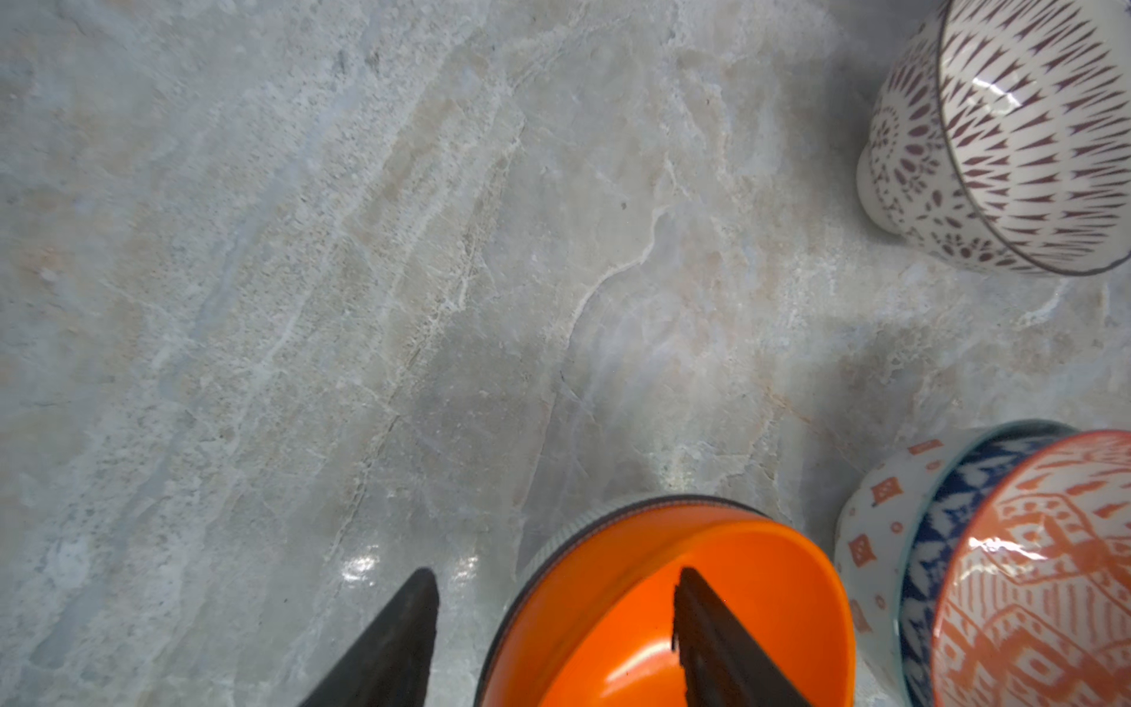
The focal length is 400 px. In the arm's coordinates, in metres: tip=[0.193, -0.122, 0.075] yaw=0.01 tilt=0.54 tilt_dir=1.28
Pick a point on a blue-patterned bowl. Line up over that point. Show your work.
Blue-patterned bowl: at (995, 458)
Where the gripper would land: (523, 504)
Gap right in the picture: about 0.144 m
Gap up in the picture: about 0.024 m
Picture right, in the arm's axes = (cos(yaw), sin(yaw)) = (cos(0.01), sin(0.01)) = (1.000, 0.010)
Picture up, in the arm's axes = (-sin(yaw), cos(yaw)) = (-0.010, 1.000)
Move = gap right * picture right + gap up * picture up = 0.144 * (1.000, 0.010) + 0.024 * (-0.010, 1.000) = (0.144, 0.025) m
Goal = tip + move = (0.193, -0.122) + (0.144, 0.025) = (0.337, -0.097) m
Length of the move = sqrt(0.144^2 + 0.025^2) = 0.146 m
Lined up already (within 0.02 m)? 0.146 >= 0.02, so no
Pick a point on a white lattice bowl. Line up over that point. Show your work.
White lattice bowl: at (995, 165)
Where the gripper would land: (523, 504)
Gap right in the picture: about 0.217 m
Gap up in the picture: about 0.141 m
Picture right, in the arm's axes = (cos(yaw), sin(yaw)) = (cos(0.01), sin(0.01)) = (1.000, 0.010)
Picture up, in the arm's axes = (-sin(yaw), cos(yaw)) = (-0.010, 1.000)
Move = gap right * picture right + gap up * picture up = 0.217 * (1.000, 0.010) + 0.141 * (-0.010, 1.000) = (0.216, 0.143) m
Goal = tip + move = (0.193, -0.122) + (0.216, 0.143) = (0.409, 0.021) m
Length of the move = sqrt(0.216^2 + 0.143^2) = 0.259 m
Lined up already (within 0.02 m)? 0.259 >= 0.02, so no
